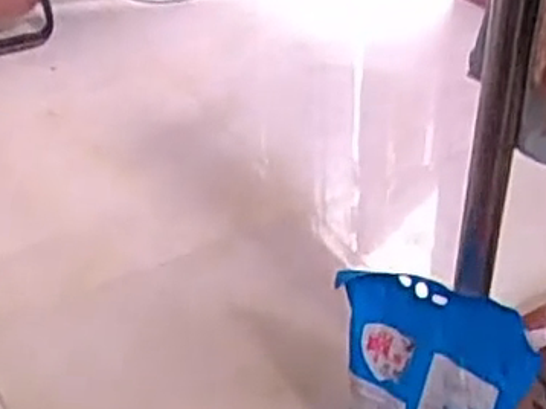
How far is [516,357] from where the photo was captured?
4.221 ft

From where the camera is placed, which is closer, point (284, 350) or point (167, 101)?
point (284, 350)

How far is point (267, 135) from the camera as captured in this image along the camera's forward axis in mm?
2524

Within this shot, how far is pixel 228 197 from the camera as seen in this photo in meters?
2.150

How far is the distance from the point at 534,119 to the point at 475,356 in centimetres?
36.6

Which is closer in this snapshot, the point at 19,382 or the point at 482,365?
the point at 482,365

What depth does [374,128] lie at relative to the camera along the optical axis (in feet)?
8.423

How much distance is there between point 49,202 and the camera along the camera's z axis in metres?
2.109

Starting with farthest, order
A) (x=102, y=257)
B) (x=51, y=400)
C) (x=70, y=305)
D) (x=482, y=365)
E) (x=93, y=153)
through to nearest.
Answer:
(x=93, y=153)
(x=102, y=257)
(x=70, y=305)
(x=51, y=400)
(x=482, y=365)

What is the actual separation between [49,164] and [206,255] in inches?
17.60

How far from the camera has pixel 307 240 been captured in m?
2.182

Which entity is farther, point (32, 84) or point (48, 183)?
point (32, 84)

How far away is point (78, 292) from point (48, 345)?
0.891 ft

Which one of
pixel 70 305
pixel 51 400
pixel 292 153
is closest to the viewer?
pixel 51 400

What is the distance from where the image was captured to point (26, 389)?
5.113 feet

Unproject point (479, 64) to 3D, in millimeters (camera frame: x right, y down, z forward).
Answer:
(281, -190, 1238)

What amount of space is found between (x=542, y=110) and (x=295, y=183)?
140.5 centimetres

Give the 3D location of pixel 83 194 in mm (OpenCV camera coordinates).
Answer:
(-443, -24, 2141)

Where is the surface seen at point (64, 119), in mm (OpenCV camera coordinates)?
(-524, -214, 2302)

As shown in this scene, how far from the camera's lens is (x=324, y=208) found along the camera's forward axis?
221.3 centimetres

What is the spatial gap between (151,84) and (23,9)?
428 mm

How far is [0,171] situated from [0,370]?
70.3 centimetres

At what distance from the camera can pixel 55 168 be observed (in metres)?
2.181
